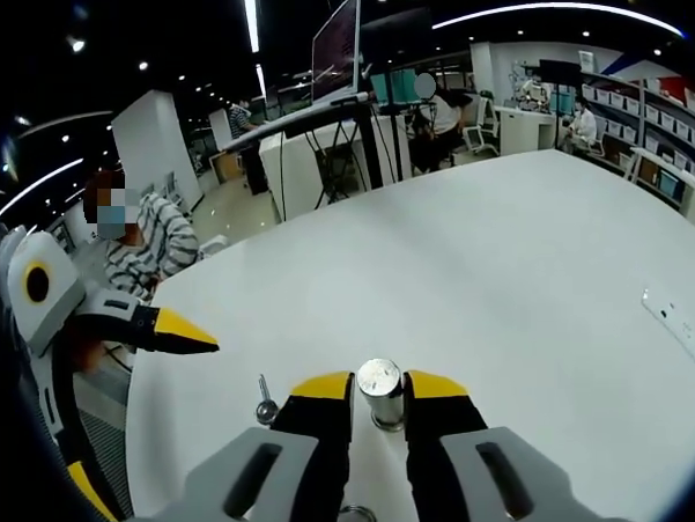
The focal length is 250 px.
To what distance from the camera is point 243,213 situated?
9.295ft

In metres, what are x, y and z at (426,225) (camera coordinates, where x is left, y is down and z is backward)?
(-0.103, -0.048, -0.310)

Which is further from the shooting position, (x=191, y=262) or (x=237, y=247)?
(x=191, y=262)

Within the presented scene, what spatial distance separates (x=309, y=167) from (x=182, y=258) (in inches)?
51.03

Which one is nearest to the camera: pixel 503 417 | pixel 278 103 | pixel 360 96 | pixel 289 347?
pixel 503 417

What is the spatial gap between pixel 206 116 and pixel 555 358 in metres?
5.88

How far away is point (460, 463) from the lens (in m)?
0.04

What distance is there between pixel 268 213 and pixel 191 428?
2.65 metres

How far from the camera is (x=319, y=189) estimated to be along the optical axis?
1.82 meters

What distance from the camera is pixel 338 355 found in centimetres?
18.4

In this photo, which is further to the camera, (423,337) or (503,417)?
(423,337)

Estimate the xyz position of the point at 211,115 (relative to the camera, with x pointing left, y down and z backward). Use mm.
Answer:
(2976, -3096, -3964)

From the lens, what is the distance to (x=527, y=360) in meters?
0.14

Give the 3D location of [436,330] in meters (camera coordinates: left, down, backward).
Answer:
(-0.071, 0.056, -0.182)

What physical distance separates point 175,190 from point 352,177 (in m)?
2.53

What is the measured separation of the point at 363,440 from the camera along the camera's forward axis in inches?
4.95

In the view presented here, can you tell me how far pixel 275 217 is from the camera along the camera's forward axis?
2.46 metres

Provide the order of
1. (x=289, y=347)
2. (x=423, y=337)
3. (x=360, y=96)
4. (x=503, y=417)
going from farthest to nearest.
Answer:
1. (x=360, y=96)
2. (x=289, y=347)
3. (x=423, y=337)
4. (x=503, y=417)

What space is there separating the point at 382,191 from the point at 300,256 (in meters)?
0.21

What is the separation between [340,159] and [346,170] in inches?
5.33

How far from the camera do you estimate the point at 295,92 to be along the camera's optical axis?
412.6cm

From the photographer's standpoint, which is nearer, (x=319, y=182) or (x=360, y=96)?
(x=360, y=96)

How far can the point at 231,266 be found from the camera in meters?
0.33
